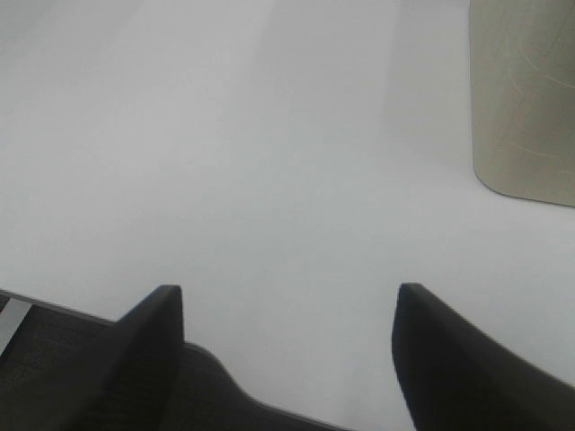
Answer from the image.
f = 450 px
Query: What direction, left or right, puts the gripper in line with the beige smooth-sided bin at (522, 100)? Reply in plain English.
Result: Looks like right.
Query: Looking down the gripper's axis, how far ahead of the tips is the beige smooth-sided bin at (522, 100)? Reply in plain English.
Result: 8.1 inches ahead.
